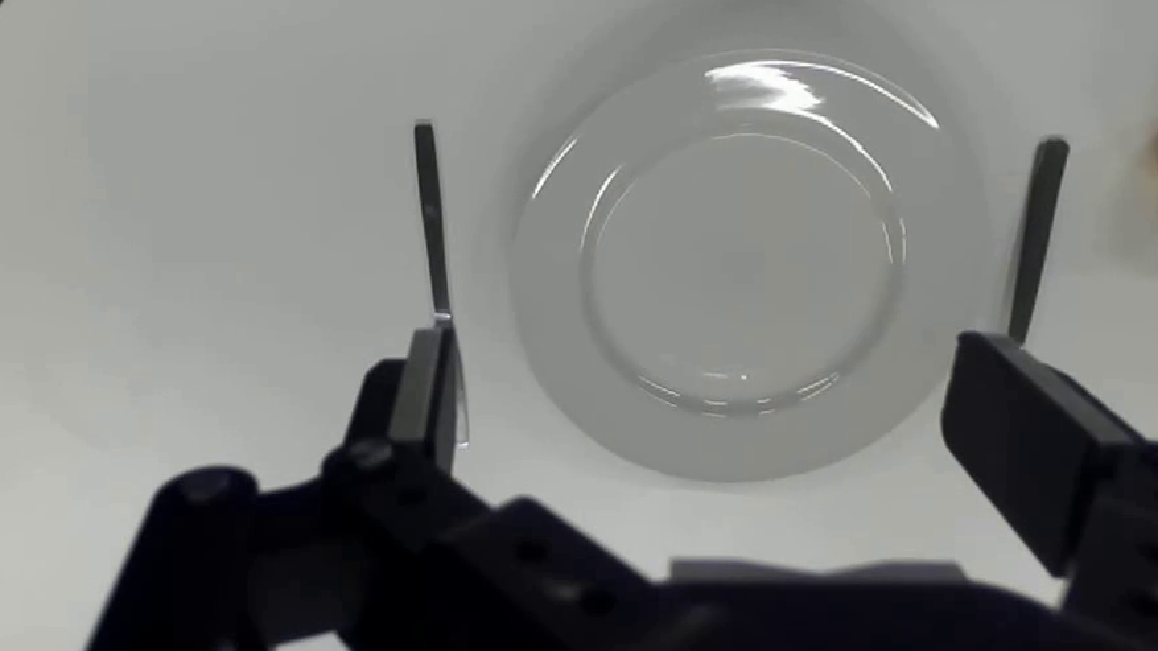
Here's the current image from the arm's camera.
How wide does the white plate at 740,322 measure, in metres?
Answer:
around 0.252 m
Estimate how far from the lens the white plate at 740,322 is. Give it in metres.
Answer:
around 0.511 m
